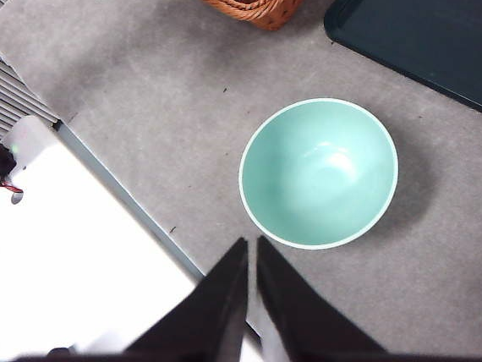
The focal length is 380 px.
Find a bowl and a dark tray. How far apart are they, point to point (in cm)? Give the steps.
Bowl: at (317, 178), depth ≈ 34.1 cm
Dark tray: at (432, 17), depth ≈ 35.5 cm
Gap in the image plane ≈ 18.4 cm
Depth gap = 35.5 − 34.1 = 1.4 cm
Straight-line distance = √(gap in the image plane² + depth gap²) = √(18.4² + 1.4²) = 18.5 cm
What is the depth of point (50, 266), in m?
0.411
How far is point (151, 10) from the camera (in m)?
0.512
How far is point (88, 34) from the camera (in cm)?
54.3
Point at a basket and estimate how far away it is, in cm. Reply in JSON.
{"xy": [266, 4], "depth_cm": 35.9}
